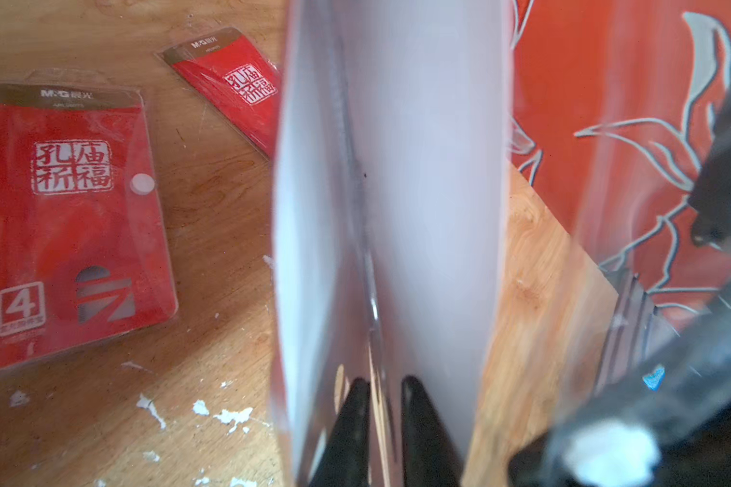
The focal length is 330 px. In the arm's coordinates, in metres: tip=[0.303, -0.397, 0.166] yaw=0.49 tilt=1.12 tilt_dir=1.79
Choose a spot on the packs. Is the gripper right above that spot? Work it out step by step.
Packs: at (70, 225)
Where the gripper would land: (269, 417)
Error right in the image ≈ -0.132 m
Error up in the image ≈ 0.086 m
Image right, in the arm's axes = (cos(yaw), sin(yaw)) = (cos(0.49), sin(0.49)) = (0.882, 0.471)
Image up, in the arm's axes = (-sin(yaw), cos(yaw)) = (-0.471, 0.882)
Move = error right × image right + error up × image up = -0.132 × (0.882, 0.471) + 0.086 × (-0.471, 0.882) = (-0.157, 0.014) m
New position = tip + move = (0.303, -0.397) + (-0.157, 0.014) = (0.146, -0.383) m
Distance to move = √((-0.157)² + 0.014²) = 0.158 m
Lined up (within 0.02 m)? 0.158 ≥ 0.02, so no
